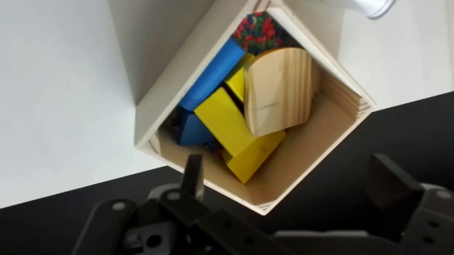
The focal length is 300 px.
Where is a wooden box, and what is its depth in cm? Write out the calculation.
Location: (343, 104)
Endpoints: (182, 45), (327, 154)
Span in pixels = √((327 − 182)² + (154 − 45)²) = 181 px
True span ≈ 14.3 cm
Depth = focal length × true span / span in pixels = 300 × 14.3 / 181 = 23.7 cm
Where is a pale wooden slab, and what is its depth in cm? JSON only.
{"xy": [279, 71], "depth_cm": 24.5}
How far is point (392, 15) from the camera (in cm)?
26.8
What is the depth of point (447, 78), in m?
0.322
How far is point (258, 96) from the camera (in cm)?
24.8
